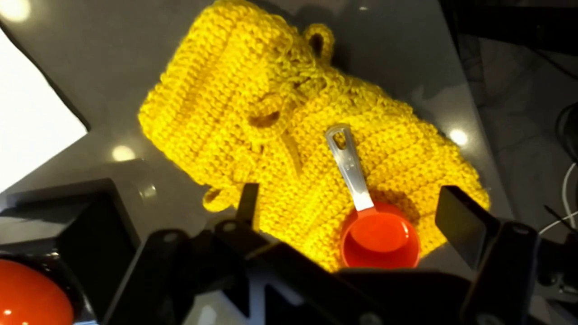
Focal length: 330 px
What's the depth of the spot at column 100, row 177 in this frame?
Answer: 31 cm.
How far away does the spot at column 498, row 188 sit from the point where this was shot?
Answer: 30 cm.
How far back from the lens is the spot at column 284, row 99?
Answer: 25 cm.
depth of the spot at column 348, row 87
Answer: 23 cm.
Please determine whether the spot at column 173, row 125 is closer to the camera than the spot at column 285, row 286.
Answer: No.
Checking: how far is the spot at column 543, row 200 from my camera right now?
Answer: 120 cm.
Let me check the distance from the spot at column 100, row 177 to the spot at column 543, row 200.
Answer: 142 cm.
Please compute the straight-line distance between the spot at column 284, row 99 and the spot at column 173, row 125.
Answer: 9 cm.
